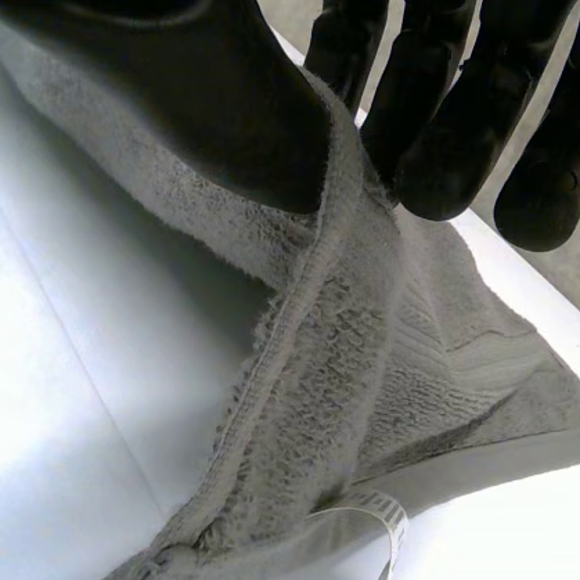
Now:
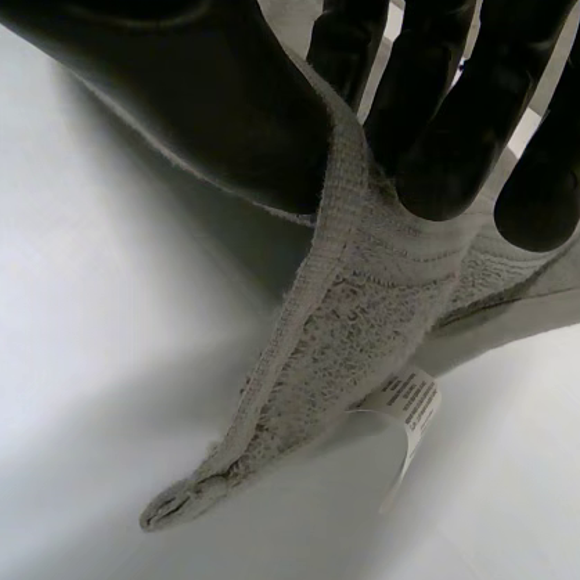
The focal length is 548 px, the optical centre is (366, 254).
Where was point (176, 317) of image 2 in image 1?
[51, 526]
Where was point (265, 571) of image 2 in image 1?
out of view
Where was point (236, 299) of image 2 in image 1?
[136, 496]
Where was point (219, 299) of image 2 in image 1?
[115, 496]
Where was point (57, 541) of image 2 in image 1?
out of view
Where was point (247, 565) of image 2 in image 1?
out of view
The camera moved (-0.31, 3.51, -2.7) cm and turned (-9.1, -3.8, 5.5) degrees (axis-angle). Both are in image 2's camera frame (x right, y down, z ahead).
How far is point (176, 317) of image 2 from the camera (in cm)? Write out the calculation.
Match in image 1: (51, 526)
Lens distortion: small
Corrected for the turn = (51, 526) rotated by (9.1, 3.8, -5.5) degrees = (136, 442)
Shift in y = 442 - 317 = 125 px
Pixels from centre = 442 - 254 = 188 px
Depth = (focal length * move down - pixels from centre * move ahead) / shift = (548 * 3.51 - 188 * (-2.7)) / 125 = (1923.48 - (-507.6)) / 125 = 2431.08 / 125 = 19.4 cm
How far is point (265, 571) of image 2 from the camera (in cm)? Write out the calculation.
Match in image 1: out of view, so can't triangulate
Depth by eye ~ 14.9 cm
